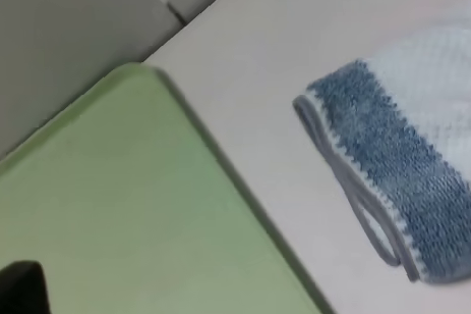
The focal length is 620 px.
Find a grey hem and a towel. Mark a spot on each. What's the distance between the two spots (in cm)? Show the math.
Grey hem: at (358, 194), depth ≈ 41.4 cm
Towel: at (453, 136), depth ≈ 38.8 cm
Gap across the image ≈ 6.7 cm
Depth gap = 41.4 - 38.8 = 2.6 cm
Straight-line distance = √(gap across the image² + depth gap²) = √(6.7² + 2.6²) = 7.2 cm
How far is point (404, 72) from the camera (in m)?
0.416
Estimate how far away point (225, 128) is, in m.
0.493
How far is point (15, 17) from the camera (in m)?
0.476
